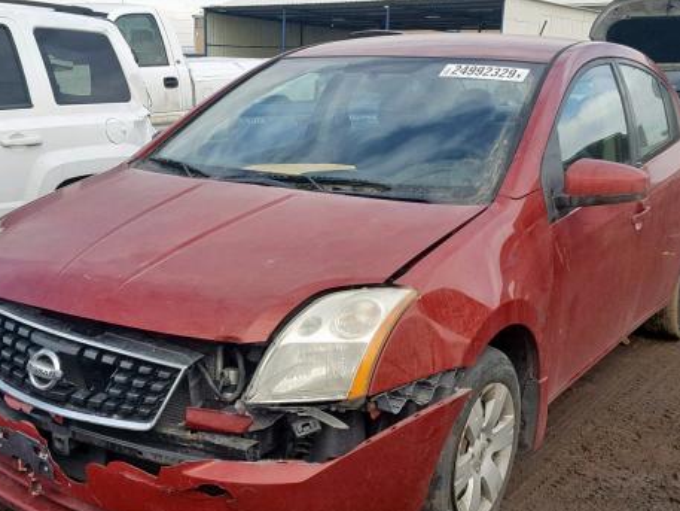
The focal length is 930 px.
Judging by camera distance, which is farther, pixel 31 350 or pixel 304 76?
pixel 304 76

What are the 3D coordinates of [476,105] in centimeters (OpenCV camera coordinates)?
(54, -59, 373)

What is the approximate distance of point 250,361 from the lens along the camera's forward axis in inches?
102

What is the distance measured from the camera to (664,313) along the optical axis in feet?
17.9

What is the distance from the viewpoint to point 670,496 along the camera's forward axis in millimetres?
3627

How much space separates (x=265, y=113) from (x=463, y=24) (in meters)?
36.2

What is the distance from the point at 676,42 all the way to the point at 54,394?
27.0 feet

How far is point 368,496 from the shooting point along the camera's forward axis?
260cm

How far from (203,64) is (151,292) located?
32.7 ft

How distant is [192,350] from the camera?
8.39 feet

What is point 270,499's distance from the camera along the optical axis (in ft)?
7.90

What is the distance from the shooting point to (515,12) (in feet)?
91.9

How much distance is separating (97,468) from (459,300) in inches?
46.1

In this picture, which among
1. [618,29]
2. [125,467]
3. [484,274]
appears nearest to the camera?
[125,467]

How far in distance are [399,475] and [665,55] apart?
8.03m

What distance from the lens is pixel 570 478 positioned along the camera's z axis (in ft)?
12.3

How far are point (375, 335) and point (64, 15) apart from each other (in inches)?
172

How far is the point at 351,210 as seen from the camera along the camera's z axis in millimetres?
3173

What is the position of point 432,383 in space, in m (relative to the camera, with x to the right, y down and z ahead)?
(0.27, 0.38, 2.75)

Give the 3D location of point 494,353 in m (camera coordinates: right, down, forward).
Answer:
(0.51, 0.32, 3.07)

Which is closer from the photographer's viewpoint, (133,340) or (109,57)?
(133,340)

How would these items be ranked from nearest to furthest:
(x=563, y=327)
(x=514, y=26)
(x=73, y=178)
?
(x=563, y=327), (x=73, y=178), (x=514, y=26)
